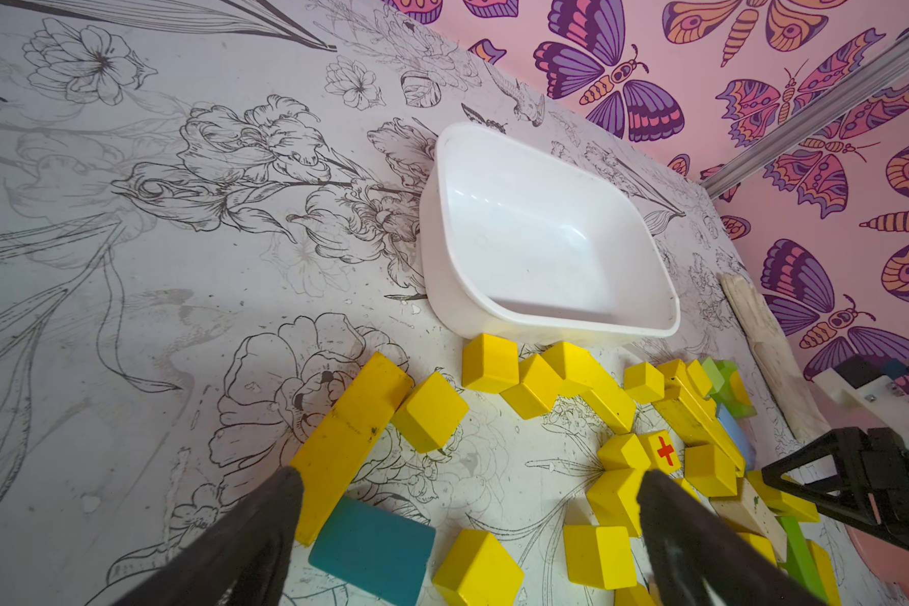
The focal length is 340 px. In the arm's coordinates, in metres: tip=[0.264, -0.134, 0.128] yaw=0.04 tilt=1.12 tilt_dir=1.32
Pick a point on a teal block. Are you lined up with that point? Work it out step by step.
Teal block: at (370, 550)
Spot straight below the gripper: (367, 508)
Offset right in the picture ≈ 0.002 m
Offset up in the picture ≈ -0.016 m
Picture right, in the arm's axes = (cos(yaw), sin(yaw)) = (cos(0.04), sin(0.04)) = (0.999, 0.040)
Picture up, in the arm's axes = (-sin(yaw), cos(yaw)) = (-0.040, 0.999)
Move = offset right × picture right + offset up × picture up = 0.002 × (0.999, 0.040) + (-0.016) × (-0.040, 0.999) = (0.003, -0.016) m
Goal = tip + move = (0.264, -0.134) + (0.003, -0.016) = (0.267, -0.150) m
Distance to move = √(0.003² + (-0.016)²) = 0.016 m
Lined up (within 0.02 m)? 0.016 < 0.02, so yes
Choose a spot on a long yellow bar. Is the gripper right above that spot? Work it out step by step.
Long yellow bar: at (349, 434)
Spot straight below the gripper: (367, 508)
Offset right in the picture ≈ -0.015 m
Offset up in the picture ≈ 0.032 m
Picture right, in the arm's axes = (cos(yaw), sin(yaw)) = (cos(0.04), sin(0.04)) = (0.999, 0.040)
Picture up, in the arm's axes = (-sin(yaw), cos(yaw)) = (-0.040, 0.999)
Move = offset right × picture right + offset up × picture up = -0.015 × (0.999, 0.040) + 0.032 × (-0.040, 0.999) = (-0.016, 0.031) m
Goal = tip + move = (0.264, -0.134) + (-0.016, 0.031) = (0.248, -0.103) m
Distance to move = √((-0.016)² + 0.031²) = 0.035 m
Lined up (within 0.02 m)? 0.035 ≥ 0.02, so no
